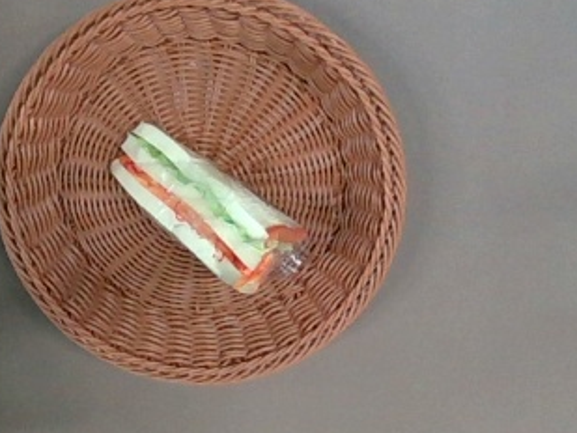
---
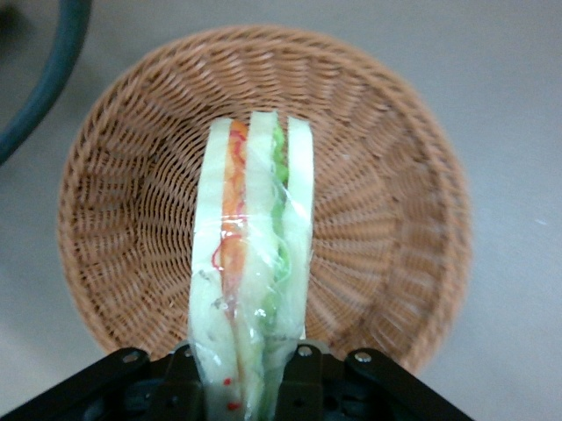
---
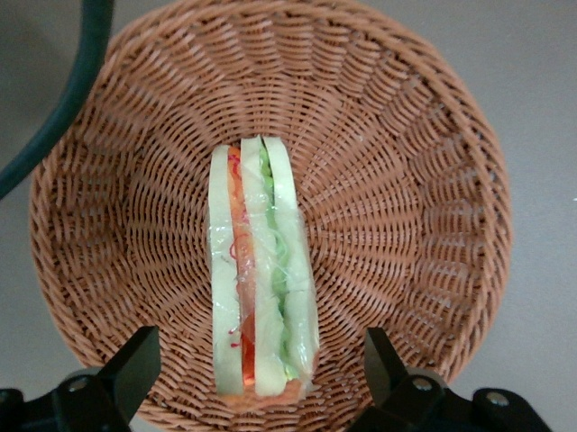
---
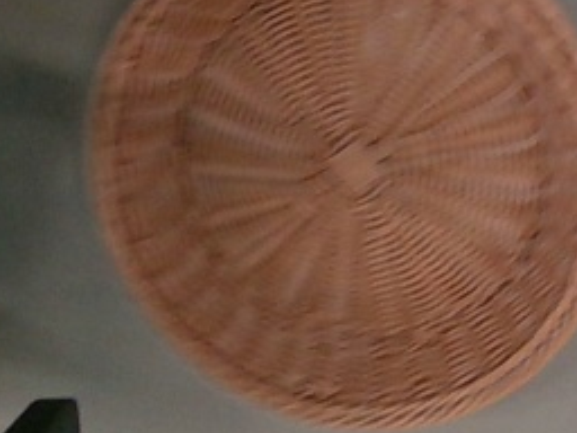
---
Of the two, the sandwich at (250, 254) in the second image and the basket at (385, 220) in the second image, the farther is the basket.
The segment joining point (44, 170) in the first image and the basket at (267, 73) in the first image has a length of 0.181m.
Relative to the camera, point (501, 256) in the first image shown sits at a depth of 0.599m.
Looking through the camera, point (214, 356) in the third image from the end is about 0.104m away.
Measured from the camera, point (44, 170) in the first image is 0.531m away.
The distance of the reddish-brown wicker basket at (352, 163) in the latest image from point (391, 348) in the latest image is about 0.114m.
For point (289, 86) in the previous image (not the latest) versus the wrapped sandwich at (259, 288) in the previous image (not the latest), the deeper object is point (289, 86) in the previous image (not the latest).
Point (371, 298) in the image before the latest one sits 0.254m from the camera.
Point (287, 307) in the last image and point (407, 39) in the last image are 0.182m apart.
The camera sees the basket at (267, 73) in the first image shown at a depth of 0.532m.
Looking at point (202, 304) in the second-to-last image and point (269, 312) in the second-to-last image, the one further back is point (202, 304) in the second-to-last image.
